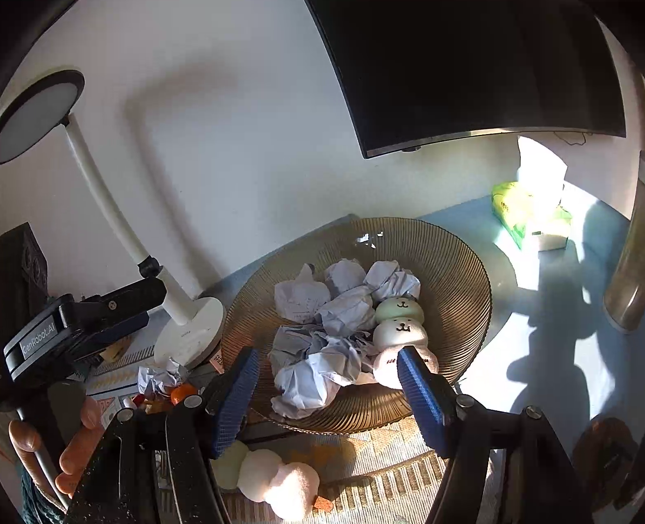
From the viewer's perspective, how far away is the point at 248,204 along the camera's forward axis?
38.6cm

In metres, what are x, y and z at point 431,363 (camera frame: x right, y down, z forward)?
(0.086, 0.078, 0.173)

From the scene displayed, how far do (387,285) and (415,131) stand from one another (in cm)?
18.9

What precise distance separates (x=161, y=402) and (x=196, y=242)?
0.876ft

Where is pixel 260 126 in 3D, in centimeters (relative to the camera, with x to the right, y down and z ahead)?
(-9.0, -19.9, 32.5)

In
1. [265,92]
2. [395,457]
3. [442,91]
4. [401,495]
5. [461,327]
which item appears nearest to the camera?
[401,495]

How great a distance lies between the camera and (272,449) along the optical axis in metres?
0.193

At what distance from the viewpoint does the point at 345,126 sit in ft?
1.125

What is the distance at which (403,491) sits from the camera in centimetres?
12.9

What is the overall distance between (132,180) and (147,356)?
32.1 centimetres

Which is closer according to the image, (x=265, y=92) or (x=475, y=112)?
(x=475, y=112)

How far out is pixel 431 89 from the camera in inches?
9.21

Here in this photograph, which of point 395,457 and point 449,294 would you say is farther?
point 449,294

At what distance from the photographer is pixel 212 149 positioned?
0.328 m

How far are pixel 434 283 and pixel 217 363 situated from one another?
28.2 centimetres

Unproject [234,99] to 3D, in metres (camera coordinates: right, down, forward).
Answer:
(-0.125, -0.238, 0.294)

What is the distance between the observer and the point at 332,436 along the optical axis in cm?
19.1

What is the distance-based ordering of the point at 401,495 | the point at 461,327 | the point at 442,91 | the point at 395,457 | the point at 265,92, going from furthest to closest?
the point at 265,92 > the point at 442,91 > the point at 461,327 > the point at 395,457 > the point at 401,495

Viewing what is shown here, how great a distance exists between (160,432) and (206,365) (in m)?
0.296

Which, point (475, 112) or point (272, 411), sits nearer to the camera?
point (272, 411)

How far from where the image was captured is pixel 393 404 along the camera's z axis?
166 millimetres

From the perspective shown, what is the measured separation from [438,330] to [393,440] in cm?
11.6

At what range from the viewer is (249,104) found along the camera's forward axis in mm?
303
